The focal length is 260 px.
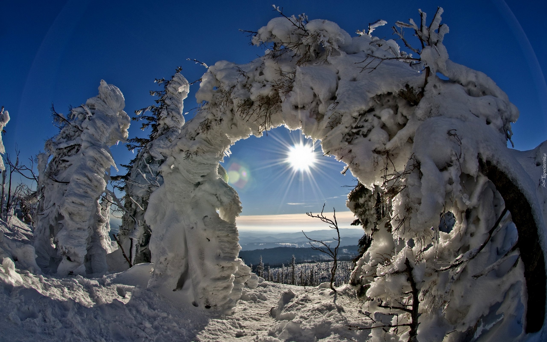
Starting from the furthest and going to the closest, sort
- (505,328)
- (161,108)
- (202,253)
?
(161,108), (202,253), (505,328)

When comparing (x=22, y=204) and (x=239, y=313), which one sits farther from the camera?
(x=22, y=204)

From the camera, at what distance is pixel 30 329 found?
3.55 metres

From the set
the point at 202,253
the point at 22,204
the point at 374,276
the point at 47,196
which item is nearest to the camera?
the point at 374,276

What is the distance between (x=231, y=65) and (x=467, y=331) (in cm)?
716

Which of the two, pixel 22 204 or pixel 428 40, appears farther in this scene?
pixel 22 204

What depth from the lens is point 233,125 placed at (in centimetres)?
720

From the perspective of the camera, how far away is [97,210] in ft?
33.5

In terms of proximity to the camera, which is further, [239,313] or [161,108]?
[161,108]

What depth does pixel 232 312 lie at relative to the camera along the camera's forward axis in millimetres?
7375

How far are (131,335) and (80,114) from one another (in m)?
9.92

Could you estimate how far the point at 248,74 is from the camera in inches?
249

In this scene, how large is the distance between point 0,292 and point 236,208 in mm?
5190

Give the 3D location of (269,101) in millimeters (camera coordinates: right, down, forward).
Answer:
(-89, -1548, 5793)

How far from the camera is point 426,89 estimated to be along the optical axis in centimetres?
411

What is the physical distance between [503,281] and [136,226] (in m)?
13.5

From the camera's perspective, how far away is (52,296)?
4566mm

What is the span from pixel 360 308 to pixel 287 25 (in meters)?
6.38

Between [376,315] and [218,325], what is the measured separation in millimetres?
3896

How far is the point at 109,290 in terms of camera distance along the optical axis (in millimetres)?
6133

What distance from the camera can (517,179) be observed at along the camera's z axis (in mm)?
3258

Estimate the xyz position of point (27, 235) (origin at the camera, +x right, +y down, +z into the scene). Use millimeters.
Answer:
(-8898, 2310, 9336)

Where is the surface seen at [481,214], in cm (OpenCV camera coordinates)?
(289, 60, 358)
